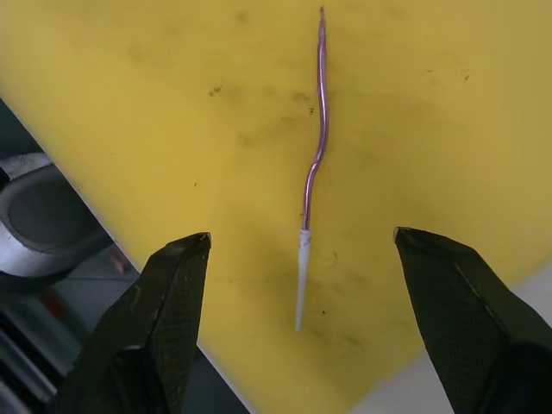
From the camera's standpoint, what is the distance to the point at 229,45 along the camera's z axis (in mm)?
139

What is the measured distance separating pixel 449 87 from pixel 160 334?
135 millimetres

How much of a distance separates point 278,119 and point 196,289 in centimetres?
8.0

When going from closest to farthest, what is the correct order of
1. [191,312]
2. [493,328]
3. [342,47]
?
[493,328], [191,312], [342,47]

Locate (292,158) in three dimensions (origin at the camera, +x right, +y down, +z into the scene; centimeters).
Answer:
(0.7, -1.9, 14.1)

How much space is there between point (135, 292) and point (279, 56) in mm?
110

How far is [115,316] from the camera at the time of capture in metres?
0.063

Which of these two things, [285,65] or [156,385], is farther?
[285,65]

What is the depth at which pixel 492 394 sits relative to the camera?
62mm

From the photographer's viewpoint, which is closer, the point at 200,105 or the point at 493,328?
the point at 493,328

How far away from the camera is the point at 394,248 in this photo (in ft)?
0.437

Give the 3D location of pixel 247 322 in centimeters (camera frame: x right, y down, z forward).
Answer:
(-1.1, 5.0, 14.0)

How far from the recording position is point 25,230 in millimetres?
271

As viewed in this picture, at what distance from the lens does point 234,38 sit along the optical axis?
13.9 centimetres

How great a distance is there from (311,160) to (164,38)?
80 mm

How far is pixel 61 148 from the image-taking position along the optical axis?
14.5 centimetres

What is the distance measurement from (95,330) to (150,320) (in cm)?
1.0

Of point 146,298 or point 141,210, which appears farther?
point 141,210

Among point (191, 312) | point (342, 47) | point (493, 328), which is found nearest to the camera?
point (493, 328)

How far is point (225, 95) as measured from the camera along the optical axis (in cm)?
14.1

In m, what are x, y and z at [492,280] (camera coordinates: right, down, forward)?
(0.045, 0.016, 0.068)

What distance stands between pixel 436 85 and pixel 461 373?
108mm

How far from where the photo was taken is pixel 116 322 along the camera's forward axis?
62 millimetres
